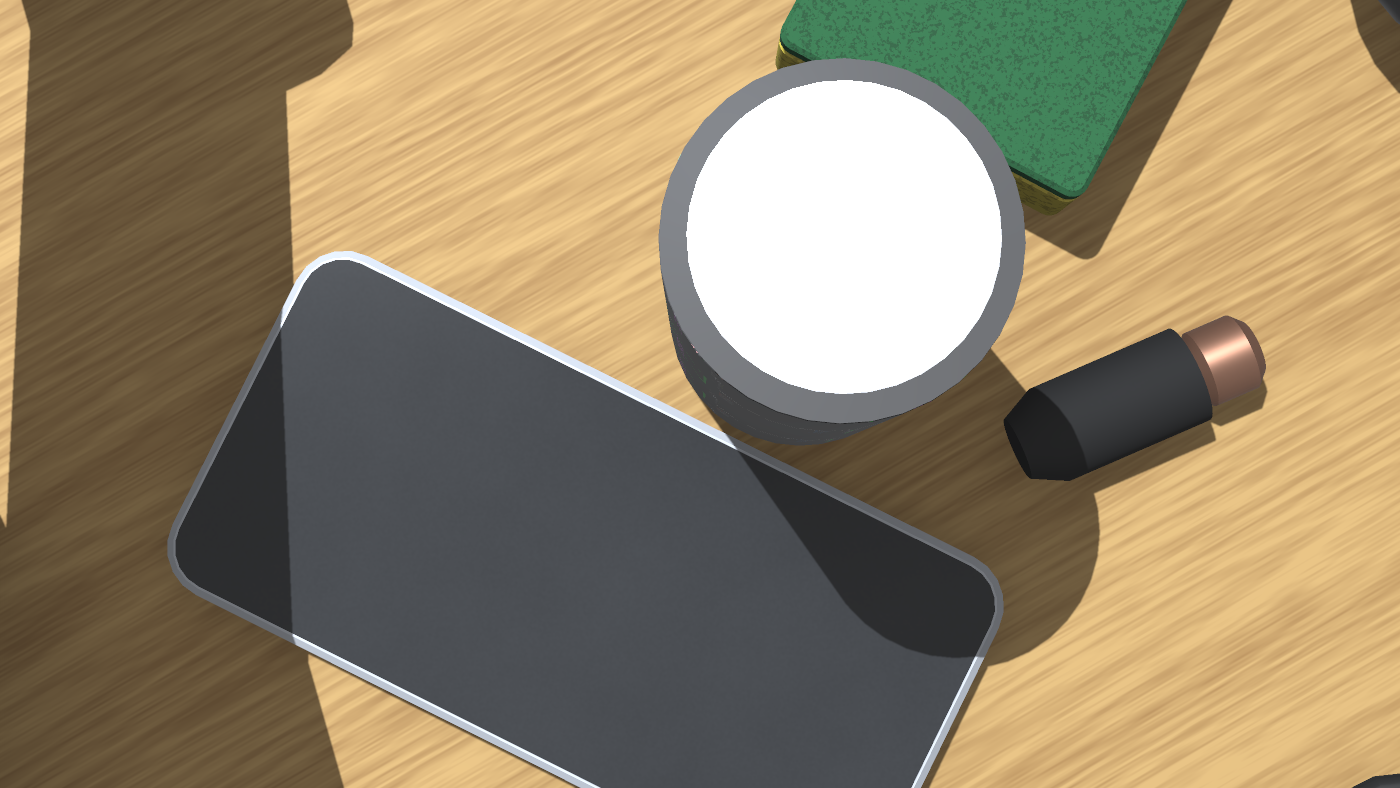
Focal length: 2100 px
1. Could you estimate how far the can located at (837, 249) is from the camera?
29.9 cm.
2. Give me the range from the camera to the plug located at (1132, 398).
41.2 cm.
3. Work out how far the phone located at (570, 556) is from the camera's viewpoint.
42.2 cm.
4. Give the depth of the point at (1278, 152) relative to the camera.
43.4 cm.
5. Measure the phone located at (570, 556) to the can located at (837, 249), straight line.
14.2 cm.
